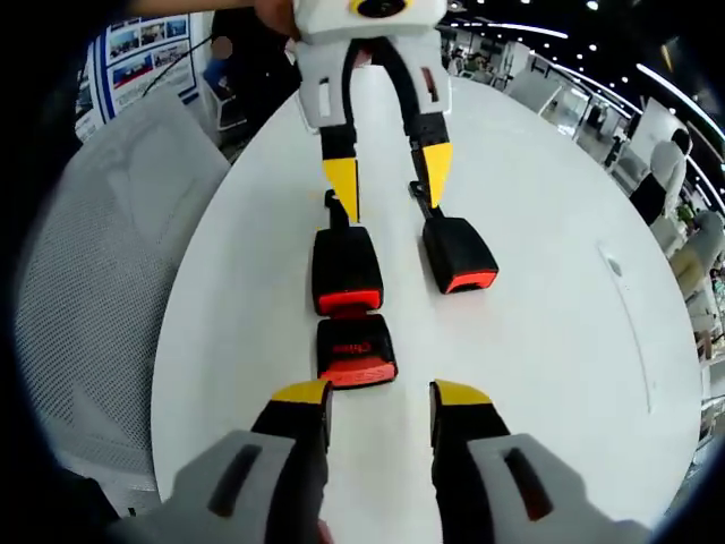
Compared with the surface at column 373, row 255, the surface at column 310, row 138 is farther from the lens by 6.6 in.
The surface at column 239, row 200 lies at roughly 10.1 in from the camera.
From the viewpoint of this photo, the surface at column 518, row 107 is 32.1 in away.
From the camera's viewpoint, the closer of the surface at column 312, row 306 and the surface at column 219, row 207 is the surface at column 312, row 306.
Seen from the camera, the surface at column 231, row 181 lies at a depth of 11.0 in.
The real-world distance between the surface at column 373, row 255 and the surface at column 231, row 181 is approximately 9.9 in.
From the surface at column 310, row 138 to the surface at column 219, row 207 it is 7.9 in.
